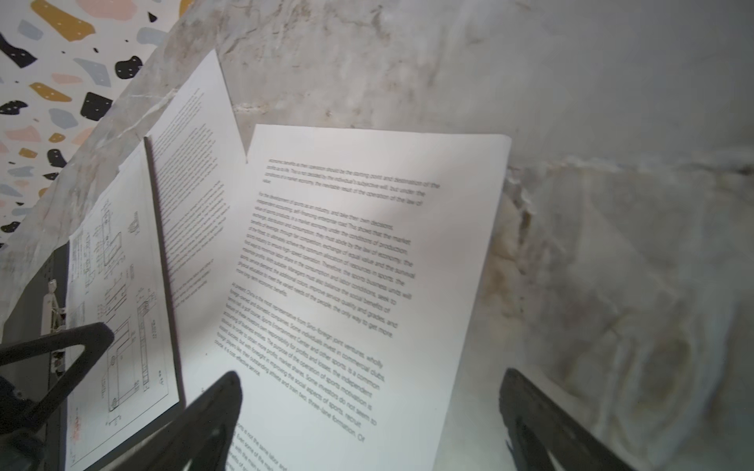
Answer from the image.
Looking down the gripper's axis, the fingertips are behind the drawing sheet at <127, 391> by 10.3 centimeters.
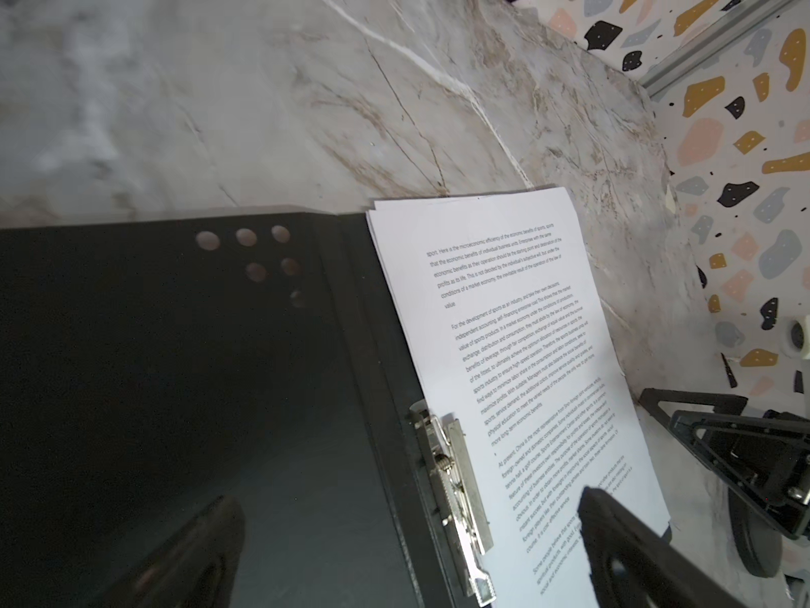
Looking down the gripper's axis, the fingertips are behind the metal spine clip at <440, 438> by 8.1 centimeters.
